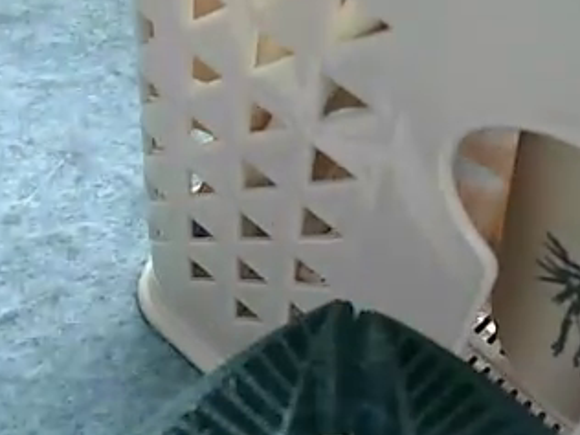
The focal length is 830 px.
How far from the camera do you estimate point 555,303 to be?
127 millimetres

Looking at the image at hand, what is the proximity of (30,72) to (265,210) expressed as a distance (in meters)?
0.15

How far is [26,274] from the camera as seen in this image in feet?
0.78

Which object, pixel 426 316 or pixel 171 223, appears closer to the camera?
pixel 426 316

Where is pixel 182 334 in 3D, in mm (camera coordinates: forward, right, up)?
(226, -28, -31)

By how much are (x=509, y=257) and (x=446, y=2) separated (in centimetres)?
4.7

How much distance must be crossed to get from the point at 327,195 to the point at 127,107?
0.15 metres

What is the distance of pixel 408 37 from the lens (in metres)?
0.11

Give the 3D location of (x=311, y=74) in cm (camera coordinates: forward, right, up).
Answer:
(13.5, 0.3, 2.3)

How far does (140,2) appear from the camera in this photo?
160mm

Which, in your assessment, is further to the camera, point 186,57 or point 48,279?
point 48,279

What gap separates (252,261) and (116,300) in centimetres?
6.5

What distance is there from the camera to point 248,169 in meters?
0.17

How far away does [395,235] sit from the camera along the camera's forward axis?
0.14 metres

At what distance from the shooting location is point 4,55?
0.962 ft

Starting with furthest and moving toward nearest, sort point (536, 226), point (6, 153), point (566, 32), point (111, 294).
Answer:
point (6, 153) → point (111, 294) → point (536, 226) → point (566, 32)

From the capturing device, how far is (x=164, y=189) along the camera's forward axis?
0.19 metres

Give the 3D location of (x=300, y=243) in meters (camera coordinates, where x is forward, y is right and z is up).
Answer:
(0.165, 0.002, -0.005)

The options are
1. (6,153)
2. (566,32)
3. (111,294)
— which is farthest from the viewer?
(6,153)

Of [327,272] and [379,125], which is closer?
[379,125]

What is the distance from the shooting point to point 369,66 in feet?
0.41

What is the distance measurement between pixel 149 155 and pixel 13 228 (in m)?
0.07
